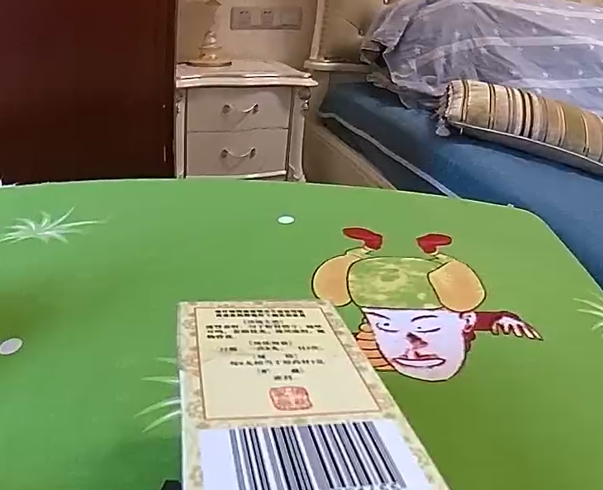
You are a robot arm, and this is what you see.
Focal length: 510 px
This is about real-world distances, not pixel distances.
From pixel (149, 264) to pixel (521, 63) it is 151cm.
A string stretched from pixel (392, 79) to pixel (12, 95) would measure 113cm.
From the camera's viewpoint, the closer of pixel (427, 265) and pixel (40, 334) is pixel (40, 334).
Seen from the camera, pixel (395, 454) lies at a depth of 10cm.
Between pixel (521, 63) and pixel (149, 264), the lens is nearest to pixel (149, 264).
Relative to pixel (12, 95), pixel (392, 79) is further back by 88cm.
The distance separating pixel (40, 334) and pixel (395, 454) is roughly 19cm.
